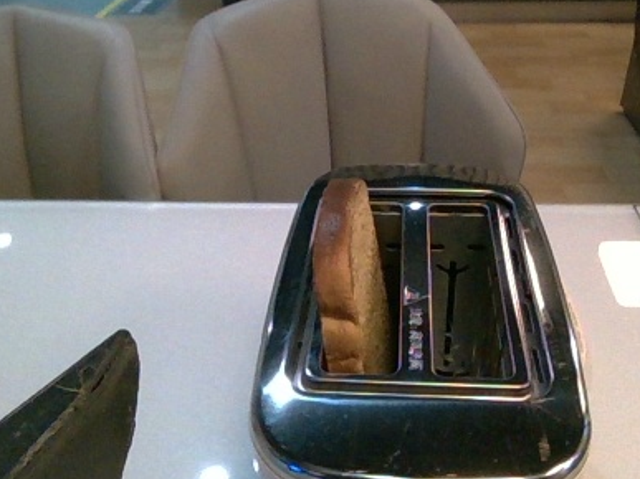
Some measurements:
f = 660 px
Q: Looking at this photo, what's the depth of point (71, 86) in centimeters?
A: 87.1 cm.
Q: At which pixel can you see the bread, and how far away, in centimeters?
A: (351, 278), 31.1 cm
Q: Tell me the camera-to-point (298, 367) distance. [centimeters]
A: 31.0 cm.
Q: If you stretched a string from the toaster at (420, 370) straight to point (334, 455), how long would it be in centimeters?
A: 5.8 cm.
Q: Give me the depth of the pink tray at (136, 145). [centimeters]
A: No pink tray visible.
